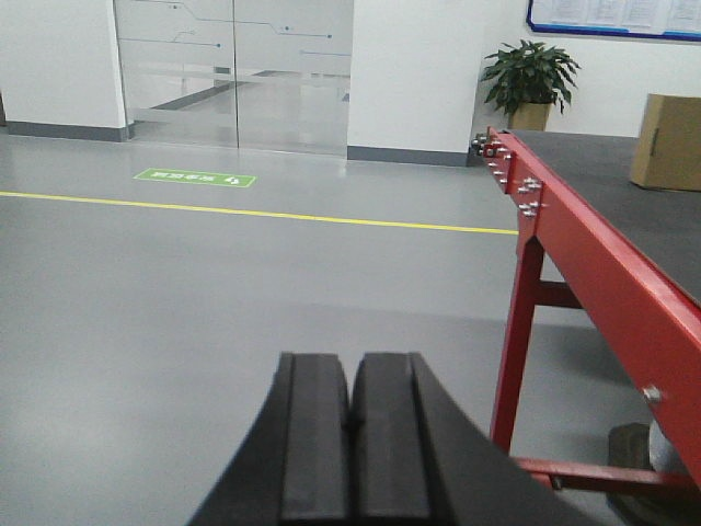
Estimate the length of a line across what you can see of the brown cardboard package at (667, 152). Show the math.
Actual size ≈ 14.5 cm
Opposite edges: (665, 187), (672, 96)
Size in the image = √((672 - 665)² + (187 - 96)²) = 91 px
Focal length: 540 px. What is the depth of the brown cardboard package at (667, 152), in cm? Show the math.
Distance = focal length × actual size / size in the image = 540 × 14.5 / 91 = 86.0 cm
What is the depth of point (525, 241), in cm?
104.5
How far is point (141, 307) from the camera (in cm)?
209.2
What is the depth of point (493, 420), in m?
1.20
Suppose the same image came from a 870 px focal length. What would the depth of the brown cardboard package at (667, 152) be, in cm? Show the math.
Distance = focal length × actual size / size in the image = 870 × 14.5 / 91 = 138.6 cm
